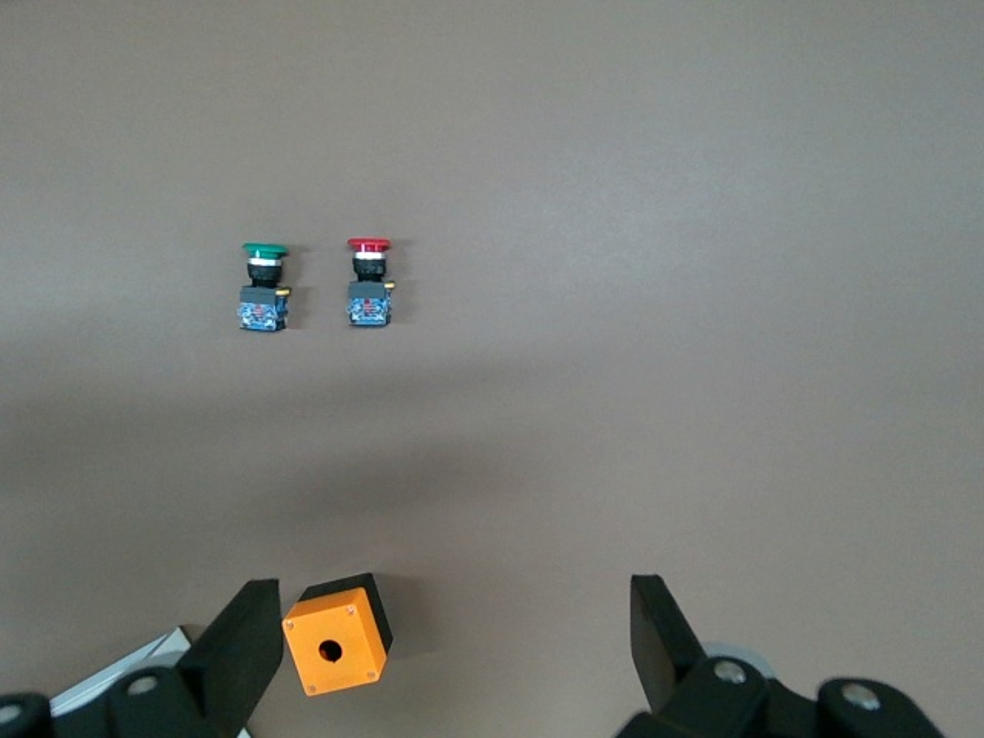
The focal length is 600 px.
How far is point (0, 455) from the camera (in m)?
0.596
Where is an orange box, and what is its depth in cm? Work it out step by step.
Location: (335, 635)
Edge pixels: (325, 586), (350, 688)
Size in the image = √((350 - 325)² + (688 - 586)²) = 105 px
Real size ≈ 9.4 cm
Distance = focal length × real size / size in the image = 600 × 9.4 / 105 = 53.7 cm
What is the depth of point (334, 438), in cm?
57.7
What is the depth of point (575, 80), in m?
0.521
